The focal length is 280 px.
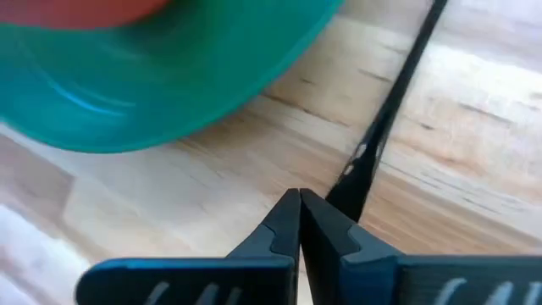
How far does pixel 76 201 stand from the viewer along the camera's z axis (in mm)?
179

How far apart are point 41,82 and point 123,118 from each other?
0.191ft

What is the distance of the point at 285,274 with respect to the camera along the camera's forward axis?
35 millimetres

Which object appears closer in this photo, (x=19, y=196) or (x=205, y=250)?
(x=205, y=250)

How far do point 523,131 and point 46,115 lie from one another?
0.228 meters

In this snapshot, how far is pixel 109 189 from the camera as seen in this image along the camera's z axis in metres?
0.173

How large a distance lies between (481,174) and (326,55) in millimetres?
89

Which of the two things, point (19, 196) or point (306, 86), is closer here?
point (306, 86)

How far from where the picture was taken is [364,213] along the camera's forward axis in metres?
0.132

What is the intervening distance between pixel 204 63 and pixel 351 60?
7.5cm

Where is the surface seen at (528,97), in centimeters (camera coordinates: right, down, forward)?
(10.7, -2.4, 11.6)

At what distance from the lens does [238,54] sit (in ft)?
0.446

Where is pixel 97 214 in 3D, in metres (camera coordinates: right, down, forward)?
(-0.114, 0.039, 0.175)

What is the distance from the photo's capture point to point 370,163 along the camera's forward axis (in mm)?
127

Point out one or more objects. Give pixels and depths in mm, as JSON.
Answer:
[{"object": "fork", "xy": [385, 110], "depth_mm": 126}]

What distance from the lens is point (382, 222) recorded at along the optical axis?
131 mm

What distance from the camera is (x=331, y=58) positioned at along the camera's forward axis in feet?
0.449

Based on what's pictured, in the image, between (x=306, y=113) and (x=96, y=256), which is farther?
(x=96, y=256)
